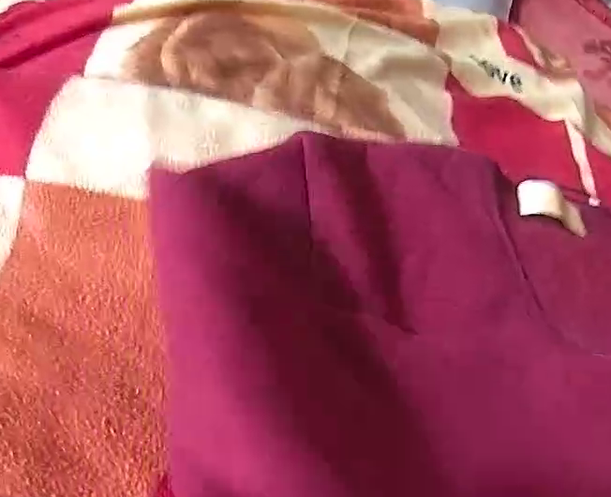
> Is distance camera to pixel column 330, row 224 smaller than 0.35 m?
Yes
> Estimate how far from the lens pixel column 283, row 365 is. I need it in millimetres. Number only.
180
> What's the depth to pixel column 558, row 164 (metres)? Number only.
0.459
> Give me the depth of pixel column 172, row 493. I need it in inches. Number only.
7.0
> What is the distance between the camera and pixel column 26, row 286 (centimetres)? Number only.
20.7
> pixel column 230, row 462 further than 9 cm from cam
Yes
